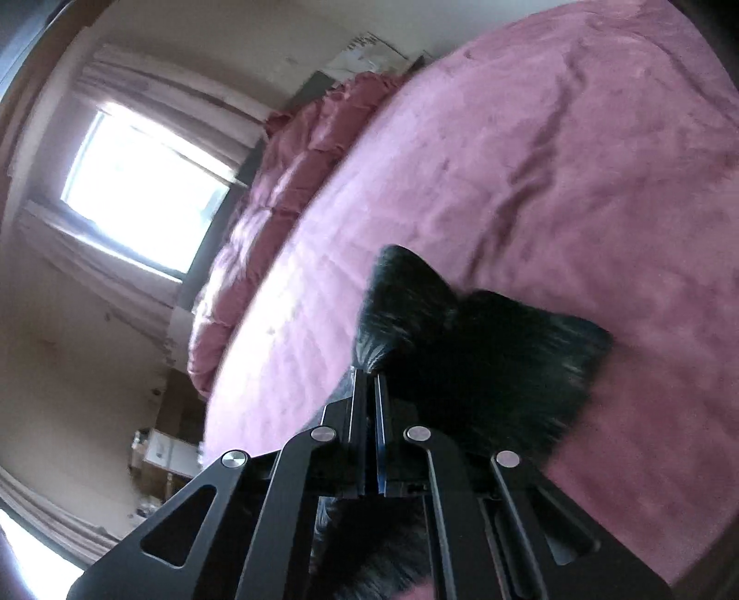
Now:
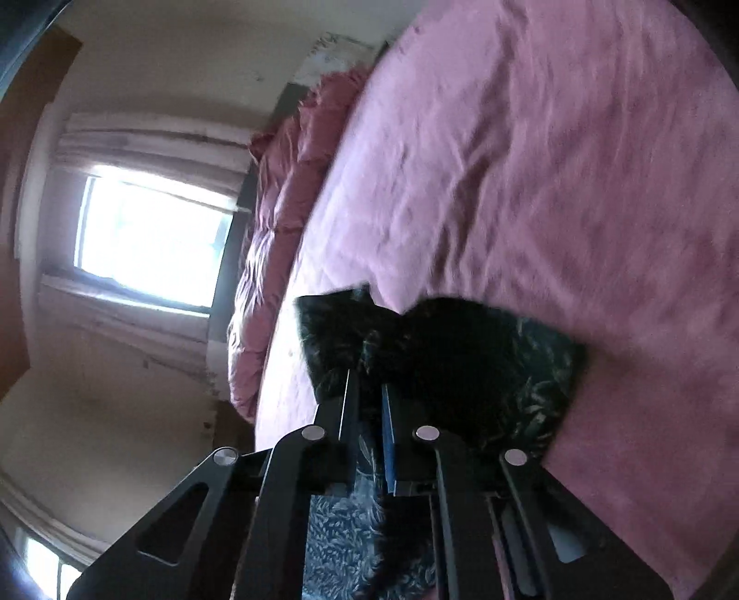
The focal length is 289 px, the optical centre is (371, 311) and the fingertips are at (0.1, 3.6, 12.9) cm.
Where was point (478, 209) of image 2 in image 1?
[518, 228]
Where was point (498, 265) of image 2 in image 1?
[533, 275]
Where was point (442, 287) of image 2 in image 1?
[475, 285]
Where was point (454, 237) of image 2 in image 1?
[493, 247]
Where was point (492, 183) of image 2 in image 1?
[533, 210]
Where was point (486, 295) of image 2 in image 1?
[520, 297]
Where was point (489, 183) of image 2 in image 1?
[531, 209]
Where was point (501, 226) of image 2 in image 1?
[537, 246]
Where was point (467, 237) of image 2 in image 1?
[505, 249]
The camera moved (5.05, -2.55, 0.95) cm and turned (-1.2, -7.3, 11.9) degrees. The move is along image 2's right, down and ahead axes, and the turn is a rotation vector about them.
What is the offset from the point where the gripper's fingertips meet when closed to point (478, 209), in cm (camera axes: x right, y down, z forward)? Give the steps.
In image 1: (518, 228)
Lens distortion: too large to triangulate
Estimated depth: about 15.9 cm
Right of the camera: about 6.5 cm
Down from the camera: about -6.2 cm
Offset = (right, down, depth) - fingertips = (6.5, -6.2, 15.9) - (0.1, 3.6, 12.9) = (6.4, -9.8, 3.0) cm
Between the fingers? no
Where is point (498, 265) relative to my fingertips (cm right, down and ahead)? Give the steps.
In image 1: (533, 275)
Lens distortion: too large to triangulate
Estimated depth: about 13.7 cm
Right of the camera: about 6.6 cm
Down from the camera: about -2.4 cm
Offset = (right, down, depth) - fingertips = (6.6, -2.4, 13.7) - (0.1, 3.6, 12.9) = (6.5, -6.0, 0.8) cm
Between the fingers? no
